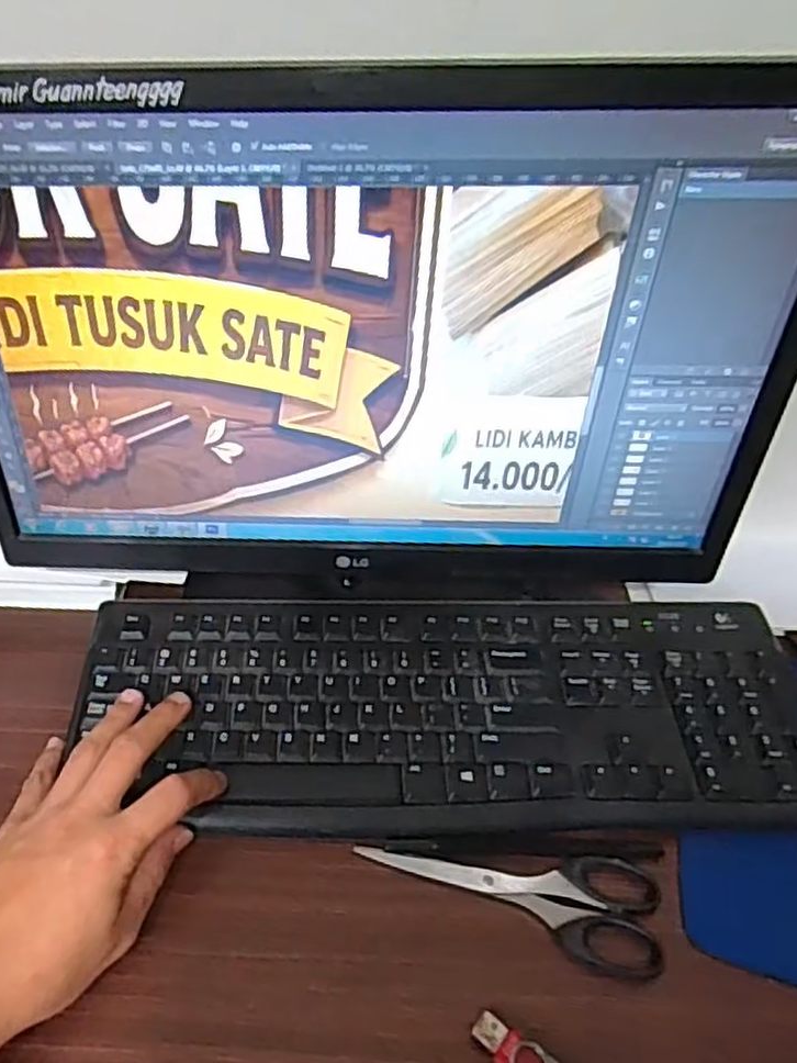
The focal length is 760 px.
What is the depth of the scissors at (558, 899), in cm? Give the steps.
Opposite edges: (370, 846), (643, 981)
Actual size across the view ~ 15.7 cm
Size in the image = sqrt((643 - 370)**2 + (981 - 846)**2) = 305 px
Distance from the camera = focal length * actual size / size in the image = 760 * 15.7 / 305 = 39.1 cm
